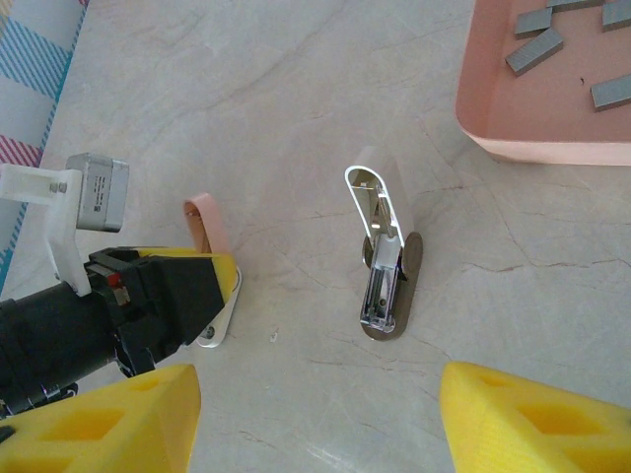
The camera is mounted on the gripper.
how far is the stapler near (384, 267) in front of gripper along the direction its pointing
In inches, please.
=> 4.9 inches
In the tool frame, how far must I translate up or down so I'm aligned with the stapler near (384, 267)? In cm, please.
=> down 4.0 centimetres
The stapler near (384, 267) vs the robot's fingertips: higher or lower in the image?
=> higher
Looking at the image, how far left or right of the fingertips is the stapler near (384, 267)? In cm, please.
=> right 4.0 centimetres
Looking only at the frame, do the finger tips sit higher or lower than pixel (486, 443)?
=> higher
